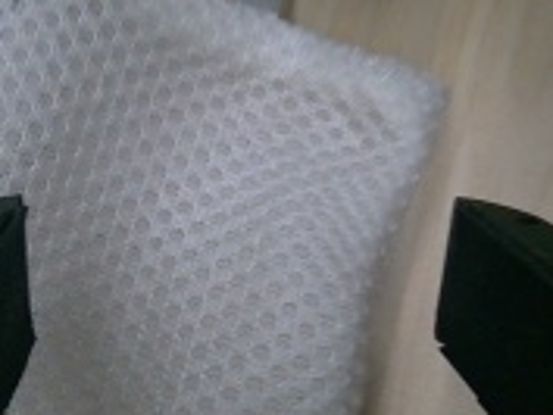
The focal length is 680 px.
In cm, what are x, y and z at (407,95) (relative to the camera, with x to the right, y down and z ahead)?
(2.7, -2.3, 14.8)

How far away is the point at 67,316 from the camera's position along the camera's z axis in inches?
4.72

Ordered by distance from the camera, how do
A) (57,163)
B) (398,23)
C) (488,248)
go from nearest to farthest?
1. (488,248)
2. (57,163)
3. (398,23)

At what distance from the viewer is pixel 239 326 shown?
131mm

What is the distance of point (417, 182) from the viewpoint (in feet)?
0.485

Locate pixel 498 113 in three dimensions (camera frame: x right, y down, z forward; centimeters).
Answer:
(4.7, -2.0, 15.6)

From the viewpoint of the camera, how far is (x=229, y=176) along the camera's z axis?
0.451ft

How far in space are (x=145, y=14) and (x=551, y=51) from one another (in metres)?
0.091

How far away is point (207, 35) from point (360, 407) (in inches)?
3.15

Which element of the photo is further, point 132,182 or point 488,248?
point 132,182

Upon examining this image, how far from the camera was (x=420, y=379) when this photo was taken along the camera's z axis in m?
0.136

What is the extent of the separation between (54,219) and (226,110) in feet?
0.135

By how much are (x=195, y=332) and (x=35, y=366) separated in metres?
0.031

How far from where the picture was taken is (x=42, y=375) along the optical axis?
11.3 centimetres

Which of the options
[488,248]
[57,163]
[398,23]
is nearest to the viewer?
[488,248]

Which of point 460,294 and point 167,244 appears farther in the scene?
point 167,244

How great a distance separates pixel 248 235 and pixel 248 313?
16 millimetres

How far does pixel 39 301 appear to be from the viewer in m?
0.115

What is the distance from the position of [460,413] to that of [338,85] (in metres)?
0.070

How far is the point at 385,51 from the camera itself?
156mm

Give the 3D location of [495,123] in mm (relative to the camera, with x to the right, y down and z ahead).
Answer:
(47, -18, 155)

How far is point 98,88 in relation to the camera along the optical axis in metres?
0.129
